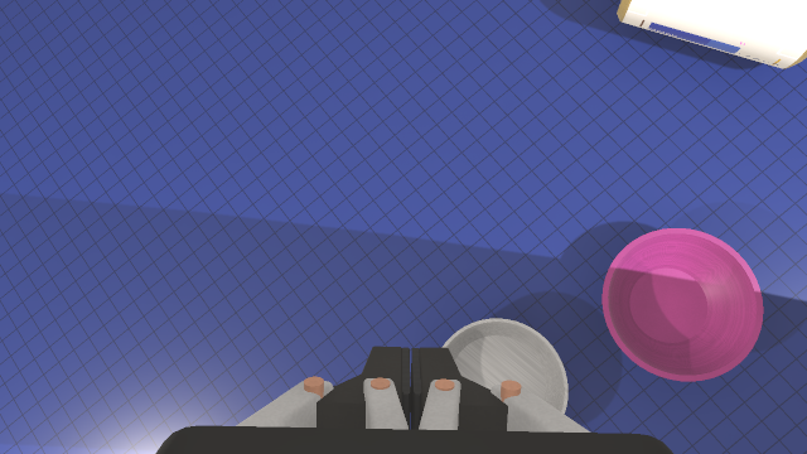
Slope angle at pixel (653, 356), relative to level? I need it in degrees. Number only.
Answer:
53
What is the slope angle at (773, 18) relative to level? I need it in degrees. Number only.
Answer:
53
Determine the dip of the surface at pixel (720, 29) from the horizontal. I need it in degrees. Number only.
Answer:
77
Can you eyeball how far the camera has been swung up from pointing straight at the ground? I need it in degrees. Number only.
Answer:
13
